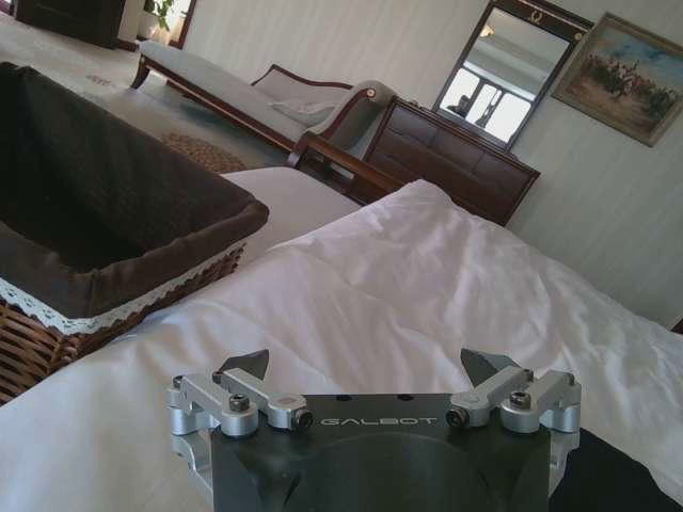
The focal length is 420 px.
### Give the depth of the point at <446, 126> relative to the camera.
2.89 m

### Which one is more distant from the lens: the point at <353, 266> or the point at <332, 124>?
the point at <332, 124>

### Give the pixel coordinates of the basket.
<118, 229>

